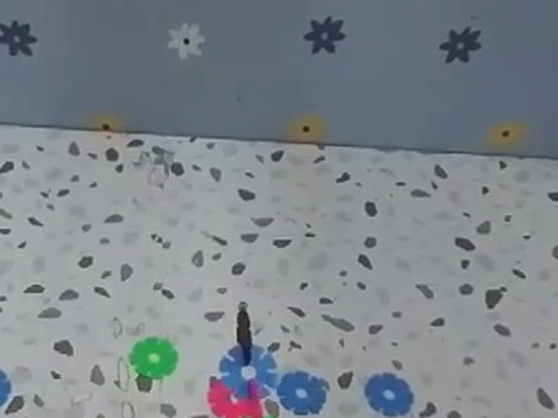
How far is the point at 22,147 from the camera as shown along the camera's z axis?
30.21 inches

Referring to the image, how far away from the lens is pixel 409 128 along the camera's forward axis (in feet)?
2.827

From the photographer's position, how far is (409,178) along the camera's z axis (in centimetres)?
84.8

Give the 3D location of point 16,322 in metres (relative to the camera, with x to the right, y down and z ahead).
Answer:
(-0.230, 0.097, 0.624)

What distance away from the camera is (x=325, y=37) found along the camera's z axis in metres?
0.770

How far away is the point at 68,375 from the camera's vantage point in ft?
1.972

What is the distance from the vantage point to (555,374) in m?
0.711

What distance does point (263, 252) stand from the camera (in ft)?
2.421

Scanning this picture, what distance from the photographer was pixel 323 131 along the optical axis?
2.785 feet

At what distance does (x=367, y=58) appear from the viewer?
0.791 meters
